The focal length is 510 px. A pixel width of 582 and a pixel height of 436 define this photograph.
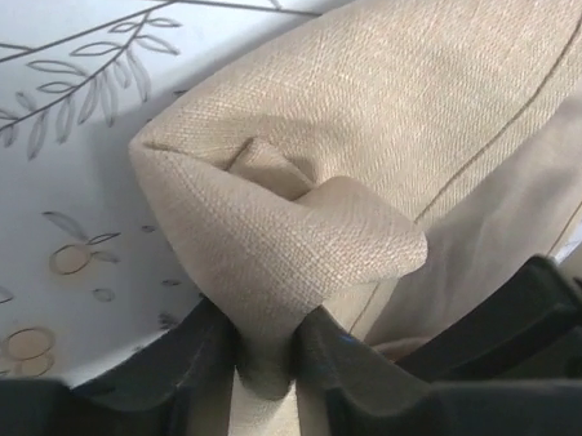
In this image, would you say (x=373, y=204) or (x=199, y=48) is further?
(x=373, y=204)

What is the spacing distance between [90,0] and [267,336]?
0.254 feet

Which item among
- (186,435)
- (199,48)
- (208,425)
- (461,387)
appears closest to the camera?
(461,387)

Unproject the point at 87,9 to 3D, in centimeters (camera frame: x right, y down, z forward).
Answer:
(-3.7, -3.8, 9.0)

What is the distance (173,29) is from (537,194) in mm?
200

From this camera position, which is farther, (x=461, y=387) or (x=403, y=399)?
(x=403, y=399)

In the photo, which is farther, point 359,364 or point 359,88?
point 359,88

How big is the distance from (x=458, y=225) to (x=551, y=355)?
0.215 ft

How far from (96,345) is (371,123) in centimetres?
9.3

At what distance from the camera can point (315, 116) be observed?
125mm

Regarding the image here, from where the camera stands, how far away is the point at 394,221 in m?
0.132

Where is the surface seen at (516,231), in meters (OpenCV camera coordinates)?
(0.109, 0.007, 0.248)

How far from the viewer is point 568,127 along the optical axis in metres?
0.228

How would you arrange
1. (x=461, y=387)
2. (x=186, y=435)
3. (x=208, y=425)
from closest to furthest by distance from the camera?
(x=461, y=387) → (x=186, y=435) → (x=208, y=425)

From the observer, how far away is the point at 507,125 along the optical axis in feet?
0.527

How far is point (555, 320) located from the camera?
0.564 feet

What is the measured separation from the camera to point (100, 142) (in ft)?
0.340

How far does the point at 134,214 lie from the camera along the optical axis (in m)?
0.117

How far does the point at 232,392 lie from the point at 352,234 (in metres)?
0.056

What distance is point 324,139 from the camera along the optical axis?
0.132 m

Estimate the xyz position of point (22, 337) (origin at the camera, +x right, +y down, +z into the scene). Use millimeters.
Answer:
(-63, 28, 113)

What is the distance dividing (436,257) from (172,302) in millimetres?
120

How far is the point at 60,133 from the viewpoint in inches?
3.84
